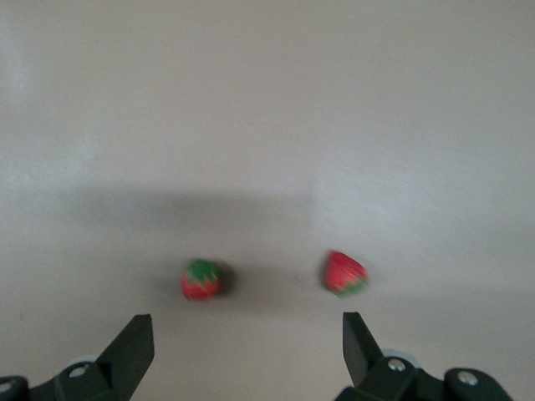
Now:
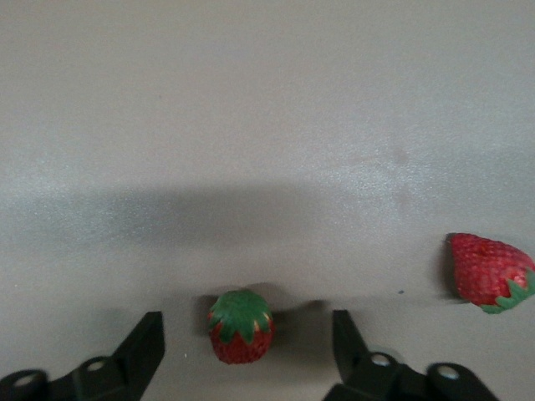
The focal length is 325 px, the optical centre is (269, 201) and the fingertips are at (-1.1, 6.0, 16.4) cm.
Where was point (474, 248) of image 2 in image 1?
[337, 259]
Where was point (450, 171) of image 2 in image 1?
[338, 214]
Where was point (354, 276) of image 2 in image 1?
[272, 264]
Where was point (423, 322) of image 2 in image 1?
[305, 297]
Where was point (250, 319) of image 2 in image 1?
[205, 276]
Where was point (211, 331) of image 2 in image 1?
[184, 279]
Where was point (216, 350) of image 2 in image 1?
[184, 292]
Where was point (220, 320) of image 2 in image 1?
[189, 274]
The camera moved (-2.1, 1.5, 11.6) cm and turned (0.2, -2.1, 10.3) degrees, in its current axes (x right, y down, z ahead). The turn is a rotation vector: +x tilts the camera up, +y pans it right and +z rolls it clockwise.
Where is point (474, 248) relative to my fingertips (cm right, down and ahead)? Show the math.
Same point in image 1: (337, 259)
Lens distortion: small
Without the rotation = (337, 259) rotated by (-0.2, 2.1, -10.3) degrees = (359, 246)
Shift in x = 359 - 474 = -115 px
Pixels from centre = 359 - 269 = 90 px
Depth = (focal length * move right - pixels from centre * move ahead) / shift = (325 * (-2.1) - 90 * 11.6) / (-115) = (-682.5 - 1044) / (-115) = -1726.5 / (-115) = 15.0 cm
Right of the camera = (x - centre x) * depth / focal length = (474 - 269) * 15.0 / 325 = 9.5 cm
Down from the camera = (y - centre y) * depth / focal length = (248 - 201) * 15.0 / 325 = 2.2 cm
Offset = (right, down, depth) - fingertips = (9.5, 2.2, 15.0) - (-1.1, 6.0, 16.4) = (10.6, -3.8, -1.4) cm
Between the fingers? no
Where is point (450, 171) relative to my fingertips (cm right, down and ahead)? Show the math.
Same point in image 1: (338, 214)
Lens distortion: small
Without the rotation = (338, 214) rotated by (-0.2, 2.1, -10.3) degrees = (352, 202)
Shift in x = 352 - 450 = -98 px
Pixels from centre = 352 - 269 = 83 px
Depth = (focal length * move right - pixels from centre * move ahead) / shift = (325 * (-2.1) - 83 * 11.6) / (-98) = (-682.5 - 962.8) / (-98) = -1645.3 / (-98) = 16.8 cm
Right of the camera = (x - centre x) * depth / focal length = (450 - 269) * 16.8 / 325 = 9.4 cm
Down from the camera = (y - centre y) * depth / focal length = (171 - 201) * 16.8 / 325 = -1.6 cm
Offset = (right, down, depth) - fingertips = (9.4, -1.6, 16.8) - (-1.1, 6.0, 16.4) = (10.5, -7.6, 0.4) cm
Between the fingers? no
